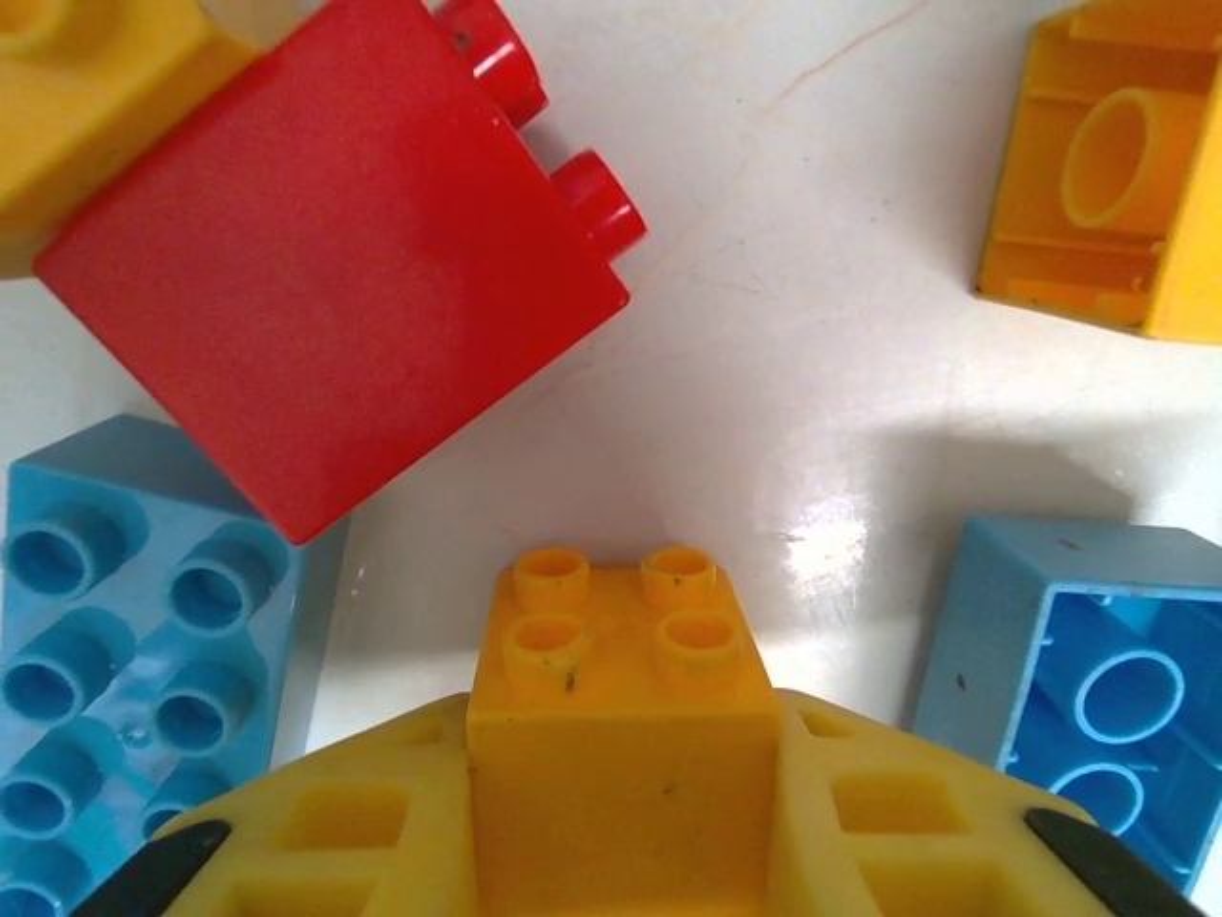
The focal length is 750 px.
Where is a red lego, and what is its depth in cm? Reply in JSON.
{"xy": [340, 258], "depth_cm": 6.0}
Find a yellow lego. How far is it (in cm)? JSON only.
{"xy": [1104, 234], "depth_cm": 7.4}
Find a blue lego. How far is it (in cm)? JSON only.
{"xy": [167, 619], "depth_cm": 8.3}
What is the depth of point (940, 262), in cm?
9.3
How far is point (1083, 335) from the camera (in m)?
0.097
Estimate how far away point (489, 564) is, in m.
0.104
